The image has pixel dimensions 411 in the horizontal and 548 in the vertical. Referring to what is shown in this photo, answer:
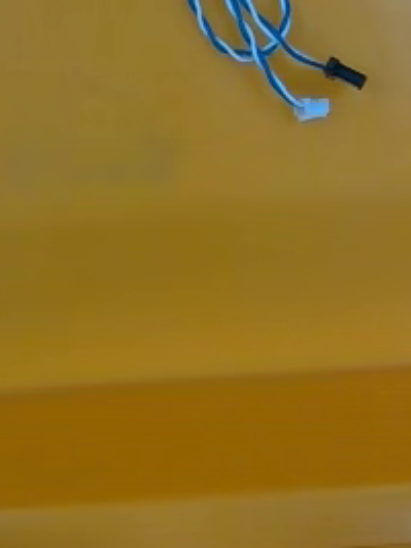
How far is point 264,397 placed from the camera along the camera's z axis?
0.228 meters

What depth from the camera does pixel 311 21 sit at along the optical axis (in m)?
0.219

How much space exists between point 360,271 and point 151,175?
6.5 cm

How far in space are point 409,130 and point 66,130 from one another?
0.306ft

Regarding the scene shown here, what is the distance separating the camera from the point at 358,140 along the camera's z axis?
0.743 feet

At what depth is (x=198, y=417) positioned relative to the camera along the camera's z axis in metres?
0.216

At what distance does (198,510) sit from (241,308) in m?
0.072

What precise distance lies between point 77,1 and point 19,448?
0.117 m

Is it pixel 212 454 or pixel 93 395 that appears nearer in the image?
pixel 212 454

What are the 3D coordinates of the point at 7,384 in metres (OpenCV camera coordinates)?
(-0.059, 0.033, 0.235)

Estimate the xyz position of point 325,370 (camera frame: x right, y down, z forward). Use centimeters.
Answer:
(3.5, 2.9, 24.0)

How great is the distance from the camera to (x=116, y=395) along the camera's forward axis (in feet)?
0.765

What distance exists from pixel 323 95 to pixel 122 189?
6.0 cm

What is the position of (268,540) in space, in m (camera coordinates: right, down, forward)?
(0.014, 0.060, 0.180)

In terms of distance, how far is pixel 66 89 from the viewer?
21.9cm

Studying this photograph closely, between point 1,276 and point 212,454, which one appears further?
point 1,276

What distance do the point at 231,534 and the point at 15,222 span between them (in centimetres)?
10.5

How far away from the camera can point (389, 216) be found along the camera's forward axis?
23.2cm

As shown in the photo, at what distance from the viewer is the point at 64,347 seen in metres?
0.234

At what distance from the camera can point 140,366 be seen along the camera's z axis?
237mm

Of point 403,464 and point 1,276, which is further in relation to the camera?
point 1,276
